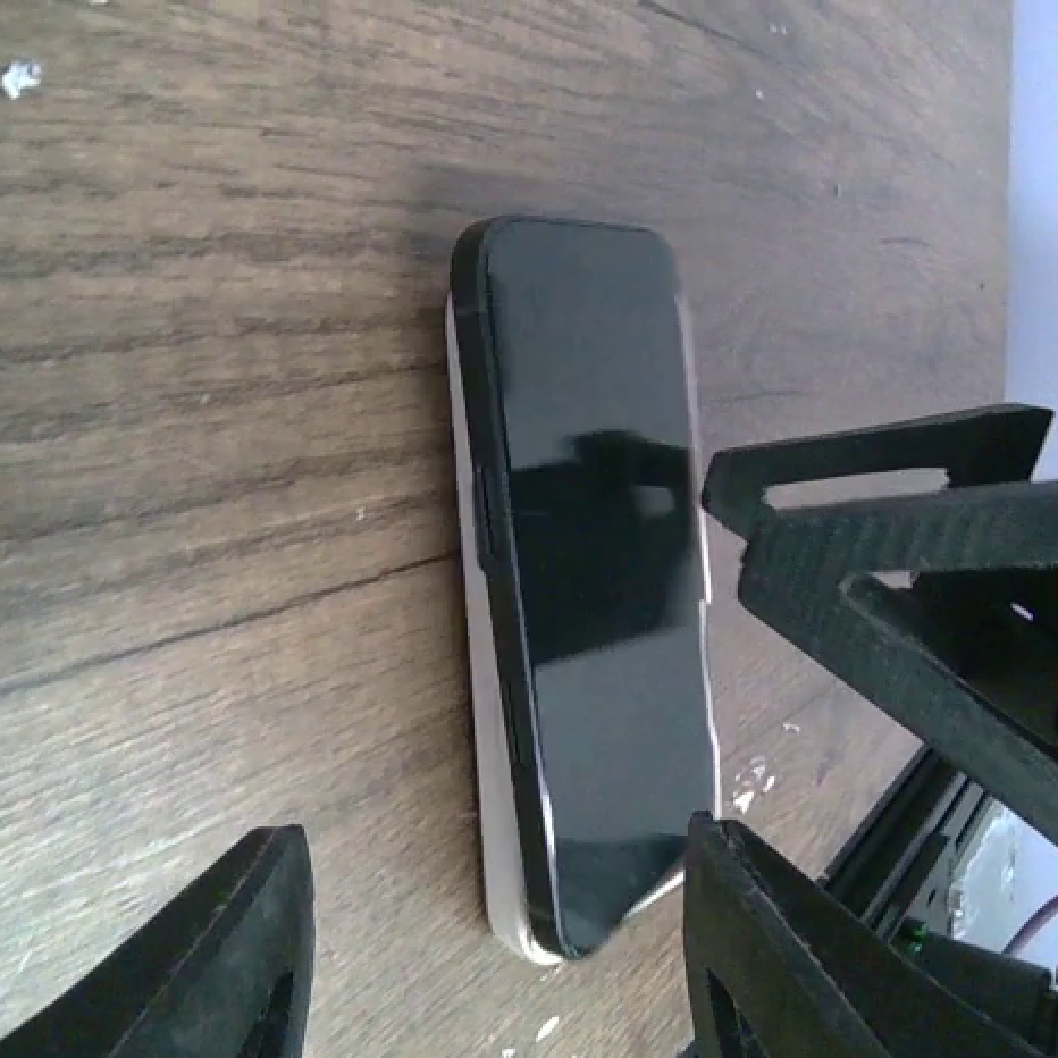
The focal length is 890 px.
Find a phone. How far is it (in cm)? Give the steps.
Position in the image: (571, 375)
Opposite edges: (561, 221), (609, 935)
Apparent span = sqrt((609 - 561)**2 + (935 - 221)**2) = 716 px
Real span ~ 14.3 cm
Distance = focal length * real span / apparent span = 890 * 14.3 / 716 = 17.8 cm
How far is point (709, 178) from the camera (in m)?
0.25
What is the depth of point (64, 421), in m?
0.12
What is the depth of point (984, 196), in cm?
48.6
